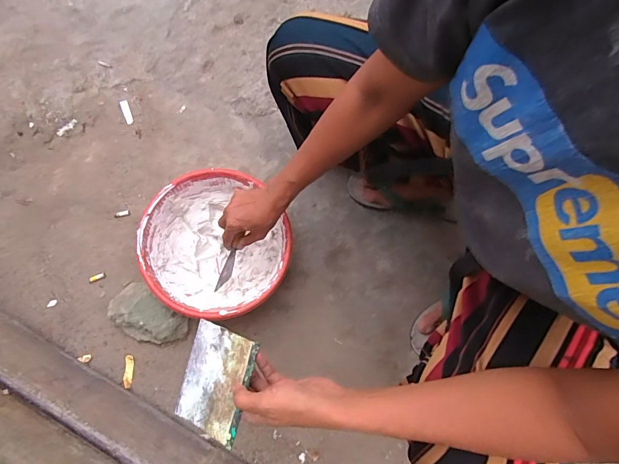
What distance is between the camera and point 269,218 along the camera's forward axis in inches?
22.50

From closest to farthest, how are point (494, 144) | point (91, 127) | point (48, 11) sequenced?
point (494, 144) → point (91, 127) → point (48, 11)

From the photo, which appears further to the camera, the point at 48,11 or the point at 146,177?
the point at 48,11

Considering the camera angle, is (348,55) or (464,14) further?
(348,55)

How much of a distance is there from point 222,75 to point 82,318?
59.2 centimetres

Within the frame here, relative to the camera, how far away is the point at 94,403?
0.552 meters

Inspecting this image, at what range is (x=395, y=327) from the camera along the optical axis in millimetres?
711

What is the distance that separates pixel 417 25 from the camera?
30.6 centimetres

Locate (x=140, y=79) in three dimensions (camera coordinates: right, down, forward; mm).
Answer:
(-386, -348, 815)

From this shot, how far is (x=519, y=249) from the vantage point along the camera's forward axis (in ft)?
1.000

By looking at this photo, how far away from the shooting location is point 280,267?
24.71 inches

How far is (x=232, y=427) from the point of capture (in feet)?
1.321

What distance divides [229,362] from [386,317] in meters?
0.379

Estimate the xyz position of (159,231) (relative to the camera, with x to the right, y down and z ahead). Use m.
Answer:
(-0.279, 0.000, 0.666)

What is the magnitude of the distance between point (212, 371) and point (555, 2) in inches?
17.03

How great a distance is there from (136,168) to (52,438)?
0.499m

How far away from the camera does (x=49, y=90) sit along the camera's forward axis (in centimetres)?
79.1

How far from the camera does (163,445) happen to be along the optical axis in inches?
21.51

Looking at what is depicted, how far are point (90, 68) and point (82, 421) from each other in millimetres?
740

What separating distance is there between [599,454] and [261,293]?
0.454 metres

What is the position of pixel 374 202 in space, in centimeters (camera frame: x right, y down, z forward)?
(12.7, -5.9, 76.4)

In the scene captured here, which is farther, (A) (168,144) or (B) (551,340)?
(A) (168,144)

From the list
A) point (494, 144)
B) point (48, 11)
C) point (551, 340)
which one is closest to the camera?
point (494, 144)
